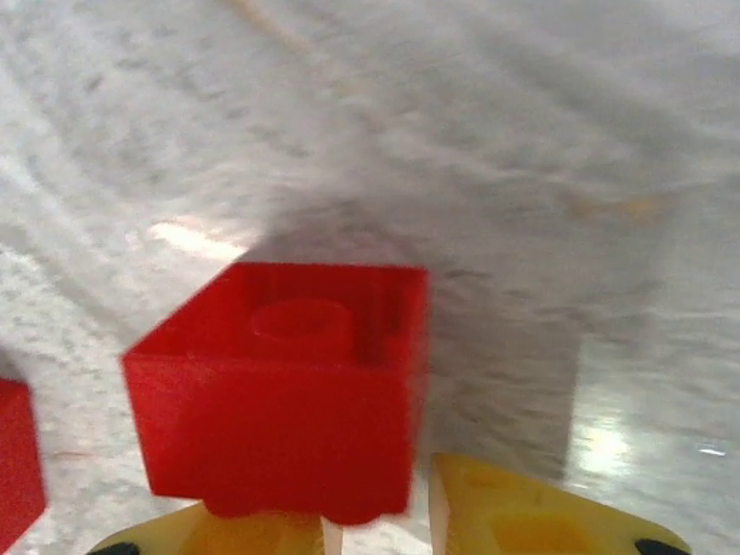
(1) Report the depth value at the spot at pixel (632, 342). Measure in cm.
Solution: 8.2 centimetres
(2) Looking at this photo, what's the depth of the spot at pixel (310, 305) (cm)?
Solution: 7.1 centimetres
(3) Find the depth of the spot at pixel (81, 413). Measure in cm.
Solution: 10.7 centimetres
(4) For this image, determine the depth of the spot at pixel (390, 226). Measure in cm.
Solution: 8.2 centimetres
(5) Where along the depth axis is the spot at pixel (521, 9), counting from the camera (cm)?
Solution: 6.9 centimetres
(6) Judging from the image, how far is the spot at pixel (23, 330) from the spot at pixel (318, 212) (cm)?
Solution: 6.1 centimetres
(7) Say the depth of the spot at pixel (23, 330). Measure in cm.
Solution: 10.2 centimetres
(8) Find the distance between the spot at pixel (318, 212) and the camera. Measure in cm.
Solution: 8.4 centimetres
